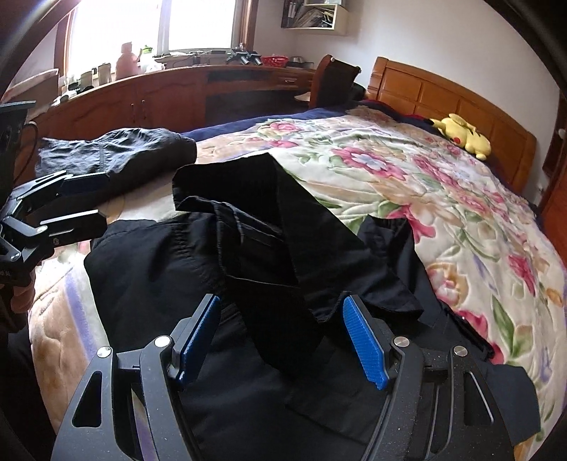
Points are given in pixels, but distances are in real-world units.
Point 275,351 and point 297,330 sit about 2.2 centimetres from each other.
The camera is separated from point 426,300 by 20.7 centimetres.
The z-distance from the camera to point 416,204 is 41.5 centimetres.
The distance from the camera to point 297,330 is 14.6 centimetres.
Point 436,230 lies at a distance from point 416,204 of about 8.4 centimetres.
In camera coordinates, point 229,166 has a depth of 16.4 centimetres.
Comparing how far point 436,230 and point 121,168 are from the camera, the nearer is point 121,168.
